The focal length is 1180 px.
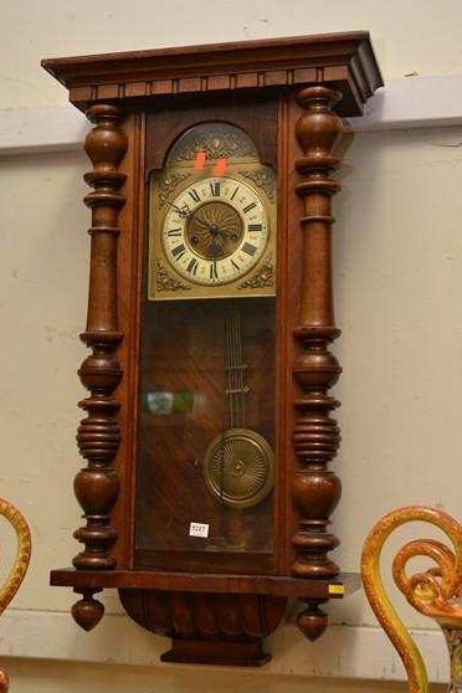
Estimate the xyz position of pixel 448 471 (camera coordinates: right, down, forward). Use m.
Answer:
(0.28, 0.16, 1.54)

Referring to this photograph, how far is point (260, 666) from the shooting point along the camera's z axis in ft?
4.95

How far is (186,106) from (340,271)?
303mm

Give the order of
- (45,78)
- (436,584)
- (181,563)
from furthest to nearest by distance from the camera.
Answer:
(45,78), (181,563), (436,584)

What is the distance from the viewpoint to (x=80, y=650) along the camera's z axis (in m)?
1.62

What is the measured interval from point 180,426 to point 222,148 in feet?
1.18

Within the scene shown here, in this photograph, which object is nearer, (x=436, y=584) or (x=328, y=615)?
(x=436, y=584)

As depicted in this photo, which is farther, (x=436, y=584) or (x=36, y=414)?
(x=36, y=414)

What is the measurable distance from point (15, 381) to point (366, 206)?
57cm

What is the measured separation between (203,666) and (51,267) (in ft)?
2.00

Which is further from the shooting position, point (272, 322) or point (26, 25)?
point (26, 25)

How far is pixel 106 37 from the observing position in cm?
175

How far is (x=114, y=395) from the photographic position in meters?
1.50

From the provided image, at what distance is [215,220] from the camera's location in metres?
1.52

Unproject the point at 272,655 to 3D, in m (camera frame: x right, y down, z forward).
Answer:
(0.05, 0.41, 1.55)

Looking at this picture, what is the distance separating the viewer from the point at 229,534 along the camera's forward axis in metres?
1.46

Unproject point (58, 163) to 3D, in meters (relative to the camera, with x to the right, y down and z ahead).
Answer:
(-0.26, -0.27, 1.75)

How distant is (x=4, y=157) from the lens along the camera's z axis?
5.82 feet

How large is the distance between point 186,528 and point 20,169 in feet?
2.07

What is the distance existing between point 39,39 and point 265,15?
13.8 inches

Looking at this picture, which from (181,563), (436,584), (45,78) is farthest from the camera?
(45,78)

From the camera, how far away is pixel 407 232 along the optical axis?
1597 millimetres

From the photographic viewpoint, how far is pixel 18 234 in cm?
176
